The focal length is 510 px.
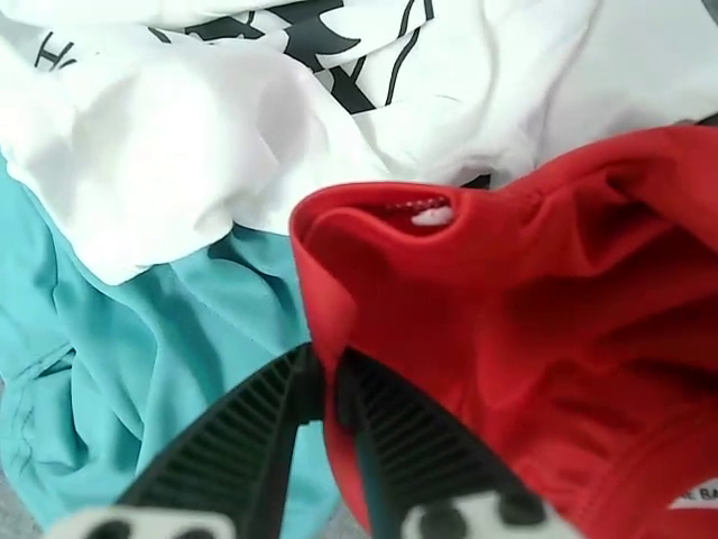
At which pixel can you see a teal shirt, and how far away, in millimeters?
[135, 371], 190 millimeters

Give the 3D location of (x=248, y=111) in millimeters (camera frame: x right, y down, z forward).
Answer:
(-31, -45, 143)

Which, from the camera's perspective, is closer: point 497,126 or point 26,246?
point 497,126

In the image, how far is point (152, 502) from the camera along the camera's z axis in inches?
3.12

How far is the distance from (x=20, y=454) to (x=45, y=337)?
0.054m

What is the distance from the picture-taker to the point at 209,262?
16.3 cm

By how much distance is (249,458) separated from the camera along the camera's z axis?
0.091 meters

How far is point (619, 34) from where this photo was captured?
0.152 meters

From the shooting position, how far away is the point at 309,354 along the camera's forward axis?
0.129 m

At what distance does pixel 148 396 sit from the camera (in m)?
0.175

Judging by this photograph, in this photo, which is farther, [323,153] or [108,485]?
[108,485]

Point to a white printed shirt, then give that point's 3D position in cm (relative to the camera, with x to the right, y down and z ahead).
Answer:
(224, 124), at (-3.6, -4.0, 13.8)

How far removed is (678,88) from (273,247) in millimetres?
133

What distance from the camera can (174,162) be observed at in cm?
14.0

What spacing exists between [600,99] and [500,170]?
3.6 centimetres

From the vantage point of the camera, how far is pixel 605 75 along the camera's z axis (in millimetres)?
152

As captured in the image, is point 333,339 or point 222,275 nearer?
point 333,339

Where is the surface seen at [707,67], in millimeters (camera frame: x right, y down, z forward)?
(104, -61, 150)

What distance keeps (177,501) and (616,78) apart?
6.23 inches
